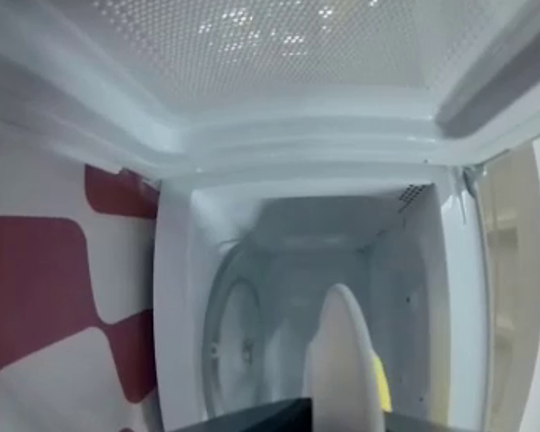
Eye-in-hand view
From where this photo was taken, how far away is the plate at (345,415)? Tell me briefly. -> About 2.4 inches from the camera.
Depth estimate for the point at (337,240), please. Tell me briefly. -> About 14.1 inches.
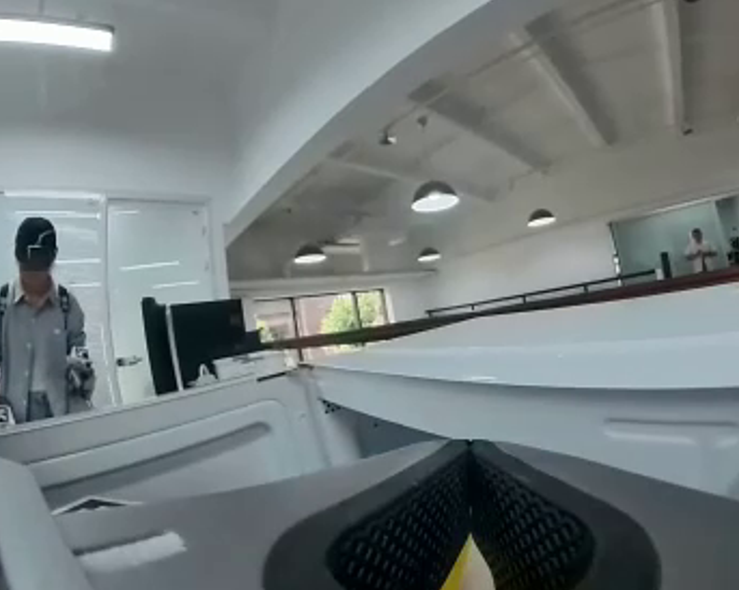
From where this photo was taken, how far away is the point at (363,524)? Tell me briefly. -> About 2.7 inches from the camera.
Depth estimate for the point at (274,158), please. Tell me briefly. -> About 91.1 inches.
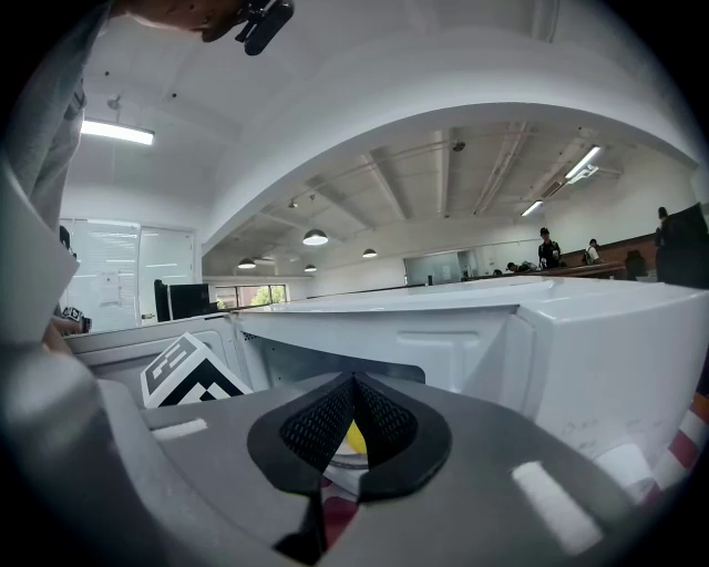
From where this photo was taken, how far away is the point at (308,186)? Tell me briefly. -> About 115.4 inches from the camera.
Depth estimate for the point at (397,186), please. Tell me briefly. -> About 139.0 inches.
